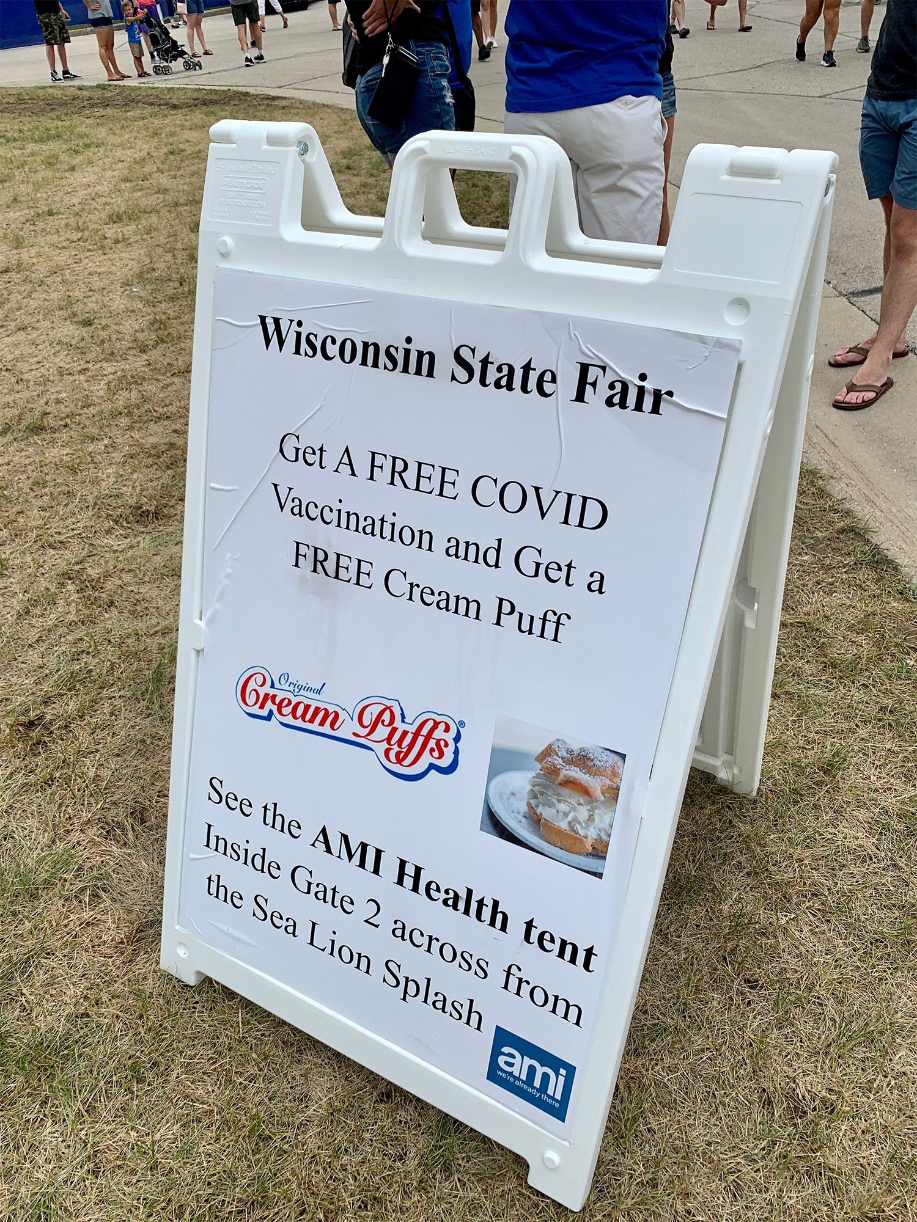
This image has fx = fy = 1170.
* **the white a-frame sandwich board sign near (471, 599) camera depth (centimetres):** 126
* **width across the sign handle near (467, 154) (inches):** 7
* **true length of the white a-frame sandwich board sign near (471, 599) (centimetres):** 105
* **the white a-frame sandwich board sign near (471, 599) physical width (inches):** 25
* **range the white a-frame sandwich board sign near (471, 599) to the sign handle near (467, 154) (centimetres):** 46
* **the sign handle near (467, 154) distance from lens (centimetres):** 120
